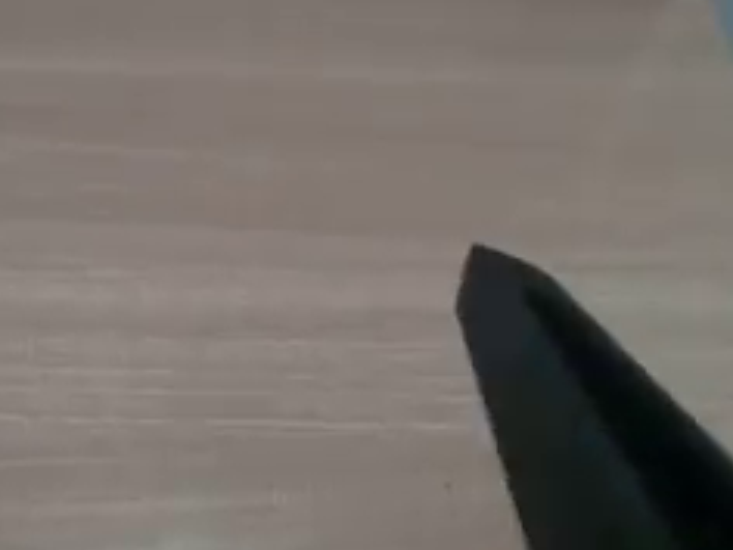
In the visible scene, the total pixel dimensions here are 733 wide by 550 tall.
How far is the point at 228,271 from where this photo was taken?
41.9 cm

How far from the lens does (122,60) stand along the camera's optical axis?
0.48m

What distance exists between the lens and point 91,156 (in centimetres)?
43.9

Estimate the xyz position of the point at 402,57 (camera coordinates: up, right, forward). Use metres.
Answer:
(0.108, 0.015, 0.531)

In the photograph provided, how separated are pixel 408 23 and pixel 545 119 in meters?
0.09

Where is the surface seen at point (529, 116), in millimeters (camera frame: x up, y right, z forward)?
(76, 74, 527)

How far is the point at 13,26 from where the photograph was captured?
1.582 feet

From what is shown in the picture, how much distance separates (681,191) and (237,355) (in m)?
0.24

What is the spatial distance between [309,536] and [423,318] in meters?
0.11

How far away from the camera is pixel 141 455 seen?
358mm

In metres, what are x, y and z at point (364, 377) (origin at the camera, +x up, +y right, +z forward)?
(-0.040, -0.002, 0.406)

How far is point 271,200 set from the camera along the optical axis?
1.474 ft

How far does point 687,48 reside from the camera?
23.36 inches

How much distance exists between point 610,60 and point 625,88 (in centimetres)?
2.1

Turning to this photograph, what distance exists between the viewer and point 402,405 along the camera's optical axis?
1.323 ft

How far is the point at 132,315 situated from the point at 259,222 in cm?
7.6

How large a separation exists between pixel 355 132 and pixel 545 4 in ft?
0.52

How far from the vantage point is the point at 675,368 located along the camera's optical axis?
45.8 centimetres
